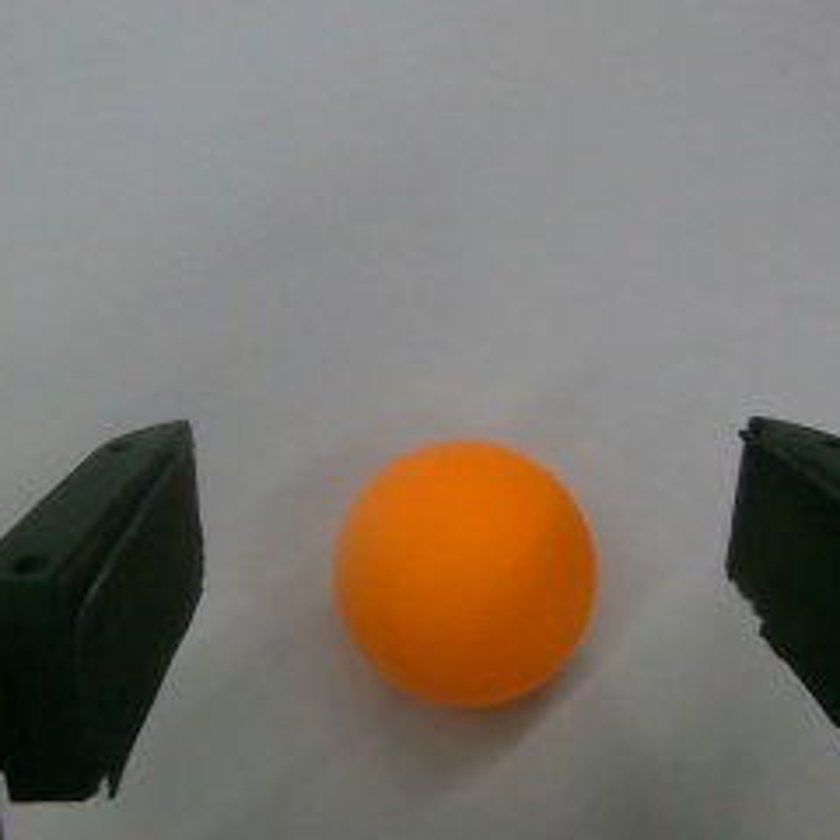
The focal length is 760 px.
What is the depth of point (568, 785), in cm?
12.3
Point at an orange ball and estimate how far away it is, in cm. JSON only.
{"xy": [467, 575], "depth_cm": 10.3}
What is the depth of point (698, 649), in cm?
13.4
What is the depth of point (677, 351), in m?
0.163
